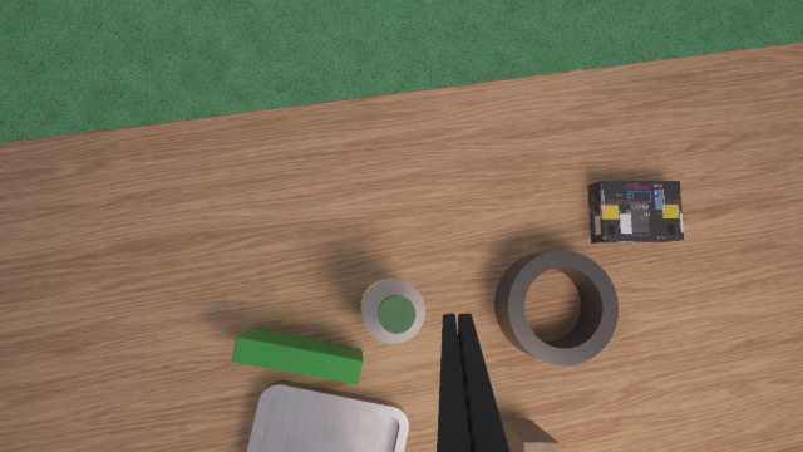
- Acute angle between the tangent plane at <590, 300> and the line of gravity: 0 degrees
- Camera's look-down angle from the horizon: 82 degrees
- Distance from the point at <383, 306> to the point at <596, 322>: 221 millimeters
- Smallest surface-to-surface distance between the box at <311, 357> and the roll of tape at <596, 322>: 139 millimeters
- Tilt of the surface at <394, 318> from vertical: 90 degrees
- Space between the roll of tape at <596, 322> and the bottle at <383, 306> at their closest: 82 millimeters
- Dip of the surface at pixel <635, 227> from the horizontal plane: 0 degrees
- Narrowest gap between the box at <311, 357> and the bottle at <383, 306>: 21 millimeters
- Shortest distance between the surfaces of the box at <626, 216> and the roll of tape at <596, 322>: 28 millimeters
